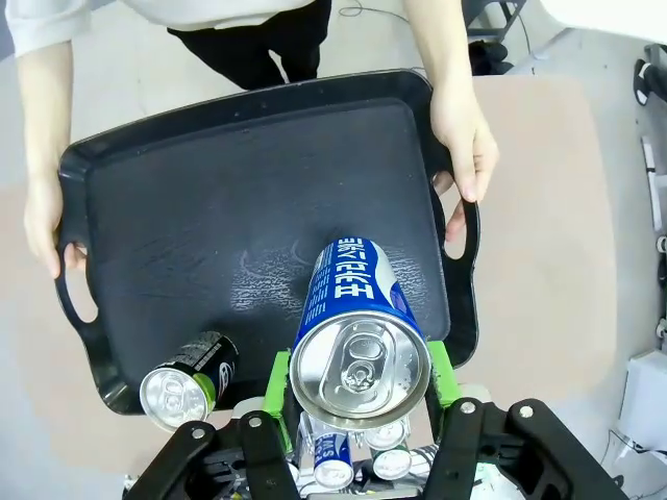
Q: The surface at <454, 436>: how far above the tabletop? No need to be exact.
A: 45 cm.
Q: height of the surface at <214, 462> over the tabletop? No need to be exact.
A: 44 cm.
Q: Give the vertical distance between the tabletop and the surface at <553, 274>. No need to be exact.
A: 0 cm.
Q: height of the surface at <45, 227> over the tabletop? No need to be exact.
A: 25 cm.
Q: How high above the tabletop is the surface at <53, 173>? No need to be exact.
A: 23 cm.
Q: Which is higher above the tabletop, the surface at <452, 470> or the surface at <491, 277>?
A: The surface at <452, 470>.
